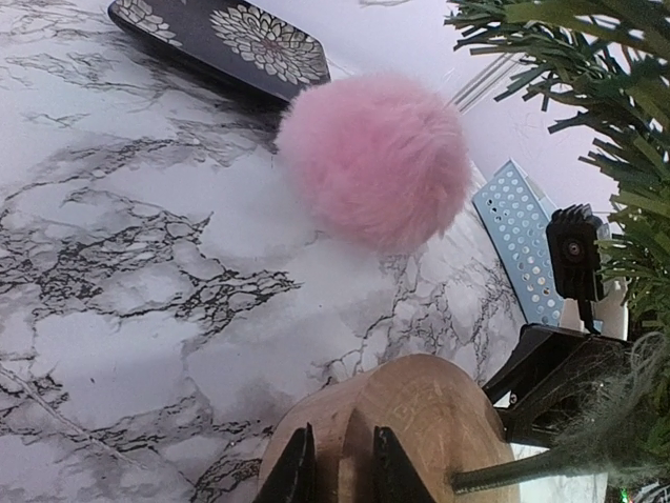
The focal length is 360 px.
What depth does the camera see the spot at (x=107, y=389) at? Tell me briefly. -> Estimated at 3.8 inches.
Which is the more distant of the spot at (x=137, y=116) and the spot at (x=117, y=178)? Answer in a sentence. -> The spot at (x=137, y=116) is the farther one.
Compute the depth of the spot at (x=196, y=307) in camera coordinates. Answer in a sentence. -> I'd say 5.4 inches.
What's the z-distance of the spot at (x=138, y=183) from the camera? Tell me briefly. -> About 5.9 inches.
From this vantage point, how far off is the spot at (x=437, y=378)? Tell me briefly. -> Approximately 5.2 inches.
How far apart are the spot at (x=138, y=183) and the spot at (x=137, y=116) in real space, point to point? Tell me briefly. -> Roughly 2.0 inches.
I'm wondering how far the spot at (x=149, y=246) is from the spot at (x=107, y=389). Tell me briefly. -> About 2.5 inches, straight-line.
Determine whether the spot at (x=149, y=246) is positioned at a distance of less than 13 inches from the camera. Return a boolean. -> true
